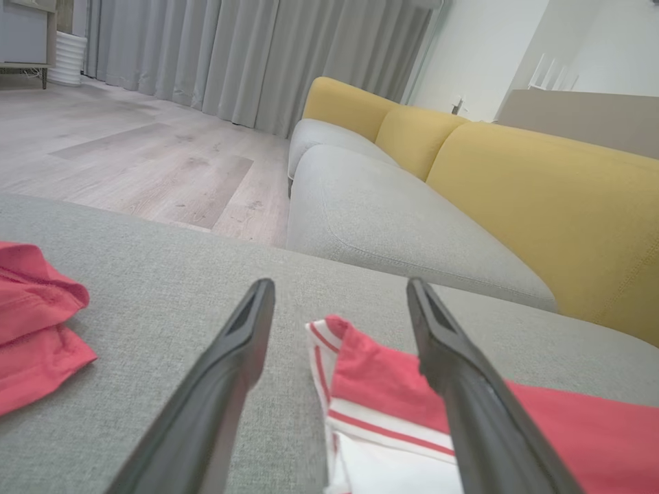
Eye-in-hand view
(1) Work out whether point (620, 283) or point (187, 65) is the more distant one.
Solution: Point (187, 65).
(2) how far away is point (31, 64) from the camera in this shot
Roughly is fine. Write numbers in words.
Solution: Two thousand forty-three millimetres.
(3) i need the depth for point (388, 246)
Roughly is fine. Write numbers in words.
Solution: Six hundred six millimetres.
